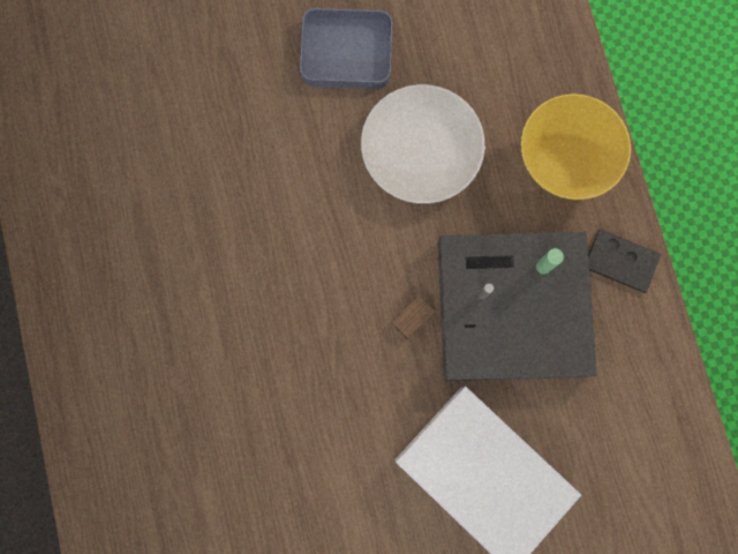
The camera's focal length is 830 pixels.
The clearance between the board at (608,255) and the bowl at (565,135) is 5.5 cm.
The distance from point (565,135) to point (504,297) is 25.8 cm.
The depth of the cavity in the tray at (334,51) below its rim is 2.3 cm.
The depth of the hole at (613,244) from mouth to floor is 0.4 cm.
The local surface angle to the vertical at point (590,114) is 23 deg.
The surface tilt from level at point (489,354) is 0 deg.
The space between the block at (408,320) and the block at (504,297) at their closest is 0.8 cm.
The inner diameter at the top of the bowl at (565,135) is 13.9 cm.
